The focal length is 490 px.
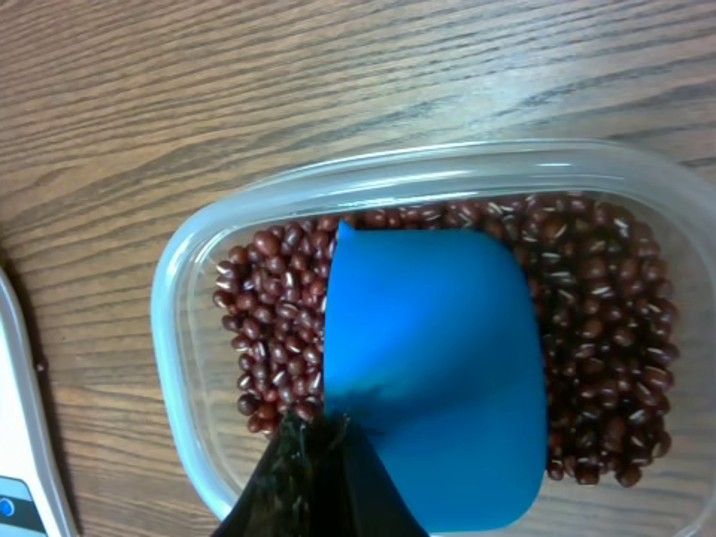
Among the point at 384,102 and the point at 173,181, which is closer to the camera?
the point at 384,102

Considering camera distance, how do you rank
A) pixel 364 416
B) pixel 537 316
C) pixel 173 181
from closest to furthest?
pixel 364 416
pixel 537 316
pixel 173 181

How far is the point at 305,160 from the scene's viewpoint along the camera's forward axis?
0.650 feet

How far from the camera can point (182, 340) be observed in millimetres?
150

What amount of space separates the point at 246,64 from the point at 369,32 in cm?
5.3

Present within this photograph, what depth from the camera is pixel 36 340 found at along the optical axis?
0.880 feet

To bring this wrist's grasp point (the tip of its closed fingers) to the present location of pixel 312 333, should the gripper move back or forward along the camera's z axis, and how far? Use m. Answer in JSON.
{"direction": "forward", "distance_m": 0.063}

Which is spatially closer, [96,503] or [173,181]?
[173,181]

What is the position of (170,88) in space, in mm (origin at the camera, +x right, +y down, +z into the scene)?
(-84, -80, 210)

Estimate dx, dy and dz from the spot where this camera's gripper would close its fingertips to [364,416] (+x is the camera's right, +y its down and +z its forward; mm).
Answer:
(6, -3, 8)

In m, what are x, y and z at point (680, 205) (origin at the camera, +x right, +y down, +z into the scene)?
(0.066, -0.013, 0.102)

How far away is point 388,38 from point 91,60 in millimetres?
143

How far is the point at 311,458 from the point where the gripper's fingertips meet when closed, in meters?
0.022

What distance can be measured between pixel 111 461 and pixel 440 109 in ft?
0.845

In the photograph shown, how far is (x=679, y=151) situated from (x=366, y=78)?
0.357ft

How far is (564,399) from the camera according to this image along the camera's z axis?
149 millimetres

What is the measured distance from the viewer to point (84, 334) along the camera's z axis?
0.839 ft

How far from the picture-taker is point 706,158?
0.158 metres

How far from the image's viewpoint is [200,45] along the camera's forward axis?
0.201 meters

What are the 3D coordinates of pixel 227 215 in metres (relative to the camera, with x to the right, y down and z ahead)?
(-0.036, -0.015, 0.131)

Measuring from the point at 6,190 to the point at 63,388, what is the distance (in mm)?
115

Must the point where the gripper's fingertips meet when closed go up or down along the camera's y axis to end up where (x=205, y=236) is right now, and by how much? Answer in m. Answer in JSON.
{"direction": "up", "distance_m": 0.043}

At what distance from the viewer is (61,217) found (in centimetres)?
24.4

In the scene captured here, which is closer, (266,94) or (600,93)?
(600,93)

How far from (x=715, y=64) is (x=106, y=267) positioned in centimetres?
26.2

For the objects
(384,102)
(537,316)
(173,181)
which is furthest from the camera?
(173,181)

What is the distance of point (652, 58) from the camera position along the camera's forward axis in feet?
0.515
